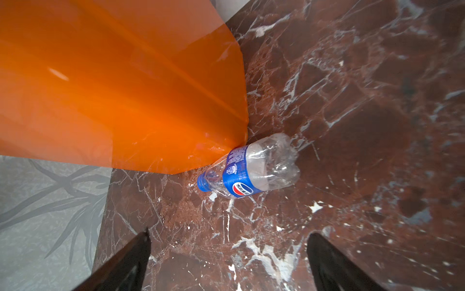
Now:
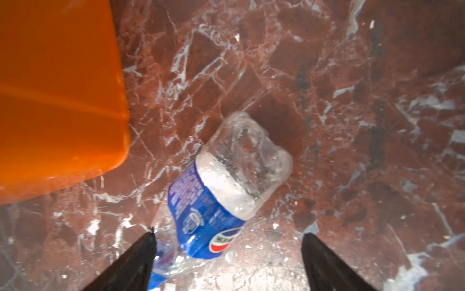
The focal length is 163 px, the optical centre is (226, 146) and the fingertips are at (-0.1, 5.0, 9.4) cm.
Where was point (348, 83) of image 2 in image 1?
[463, 86]
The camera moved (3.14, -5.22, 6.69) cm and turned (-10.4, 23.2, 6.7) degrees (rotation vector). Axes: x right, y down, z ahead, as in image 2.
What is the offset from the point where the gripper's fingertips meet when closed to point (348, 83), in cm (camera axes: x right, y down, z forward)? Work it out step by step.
Same point in image 1: (463, 86)
Lens distortion: small
Corrected for the turn = (463, 86) rotated by (10.4, -23.2, -6.7) degrees = (332, 60)
Shift in y = 60 - 83 = -23 px
Pixels from centre = 60 - 146 = -86 px
Depth = (focal length * move down - pixels from centre * move ahead) / shift = (163 * (-5.22) - (-86) * 6.69) / (-23) = (-850.86 - (-575.34)) / (-23) = -275.52 / (-23) = 12.0 cm
Right of the camera ≈ 9.0 cm
Down from the camera ≈ -4.3 cm
Offset = (right, down, depth) - fingertips = (9.0, -4.3, 12.0) - (-0.1, 5.0, 9.4) = (9.1, -9.3, 2.6) cm
If I closed now, would that point be between the fingertips? no
